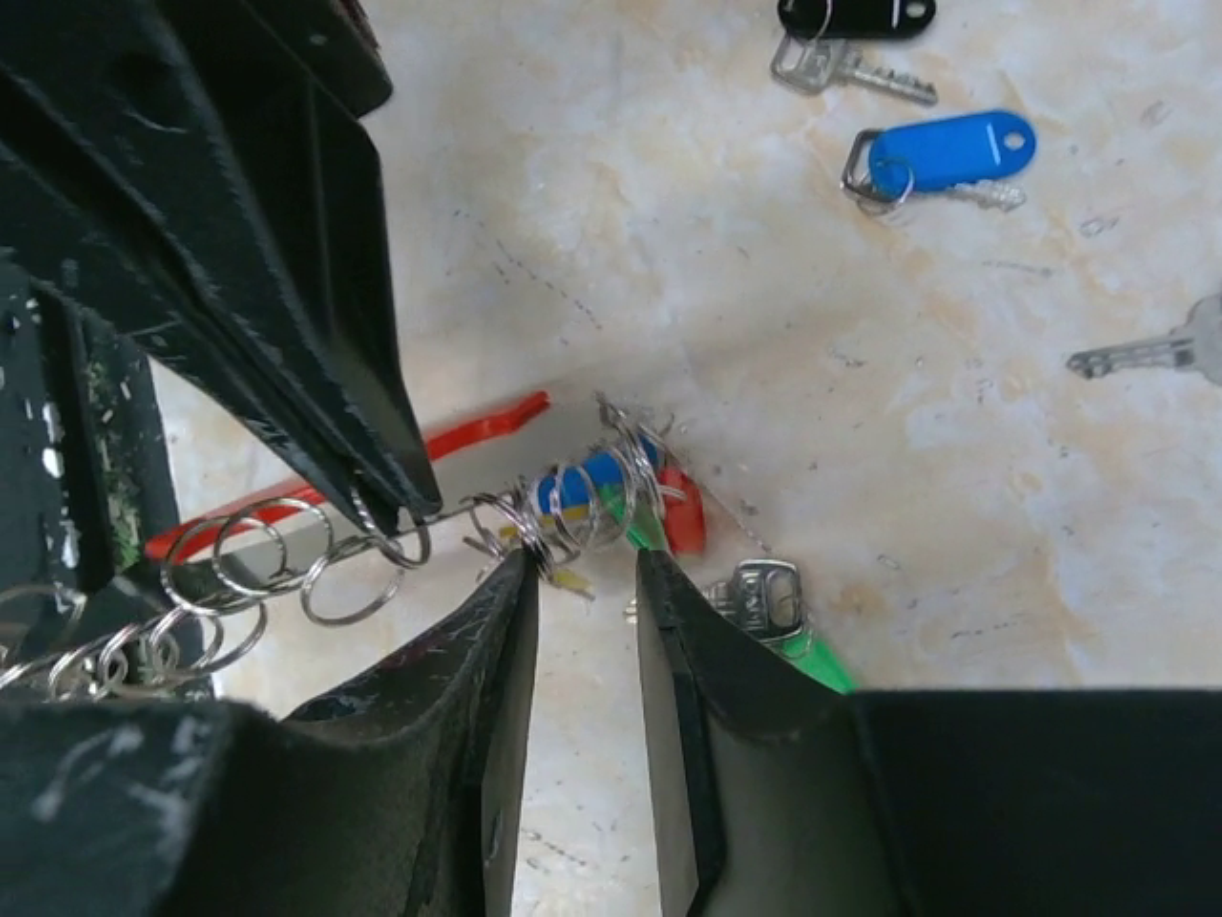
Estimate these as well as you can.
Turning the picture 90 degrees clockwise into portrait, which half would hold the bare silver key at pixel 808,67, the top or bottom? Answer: Bottom.
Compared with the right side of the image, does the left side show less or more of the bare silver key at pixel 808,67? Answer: Less.
